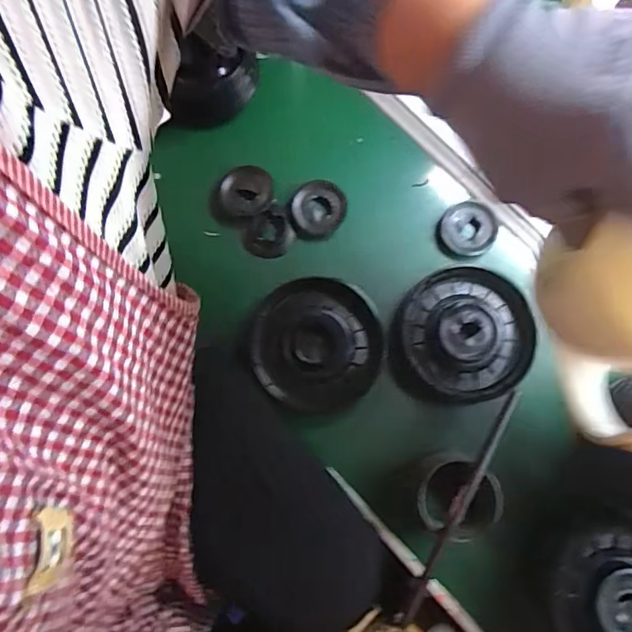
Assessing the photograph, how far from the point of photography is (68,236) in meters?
0.236

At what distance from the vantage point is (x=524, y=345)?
542mm

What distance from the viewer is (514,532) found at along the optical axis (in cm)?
51.2

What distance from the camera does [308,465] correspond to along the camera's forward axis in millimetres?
527

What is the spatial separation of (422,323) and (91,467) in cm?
36.2

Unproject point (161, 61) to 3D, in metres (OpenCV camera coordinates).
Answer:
(-0.085, -0.139, 0.267)

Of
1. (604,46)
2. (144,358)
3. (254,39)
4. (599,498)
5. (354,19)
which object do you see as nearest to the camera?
(604,46)

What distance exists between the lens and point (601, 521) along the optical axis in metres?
0.483

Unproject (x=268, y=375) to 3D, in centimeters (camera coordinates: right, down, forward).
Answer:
(-5.0, 6.2, 53.3)

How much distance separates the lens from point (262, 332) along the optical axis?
53.0 cm

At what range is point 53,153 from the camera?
0.721 feet

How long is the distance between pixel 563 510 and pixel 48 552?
0.456 metres

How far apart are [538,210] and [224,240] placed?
37.7 centimetres

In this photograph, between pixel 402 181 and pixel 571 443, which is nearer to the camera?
pixel 571 443

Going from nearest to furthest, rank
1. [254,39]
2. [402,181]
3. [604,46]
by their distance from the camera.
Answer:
1. [604,46]
2. [254,39]
3. [402,181]

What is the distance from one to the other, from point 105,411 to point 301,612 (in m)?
0.313

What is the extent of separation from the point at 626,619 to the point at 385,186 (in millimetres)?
468

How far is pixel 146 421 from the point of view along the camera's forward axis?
0.312 metres

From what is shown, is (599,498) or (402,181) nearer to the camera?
(599,498)

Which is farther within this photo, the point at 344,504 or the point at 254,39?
the point at 344,504

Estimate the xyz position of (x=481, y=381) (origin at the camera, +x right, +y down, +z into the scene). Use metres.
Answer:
(0.177, 0.069, 0.537)

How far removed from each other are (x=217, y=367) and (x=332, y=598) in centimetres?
24.6

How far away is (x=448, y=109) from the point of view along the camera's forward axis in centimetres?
23.0
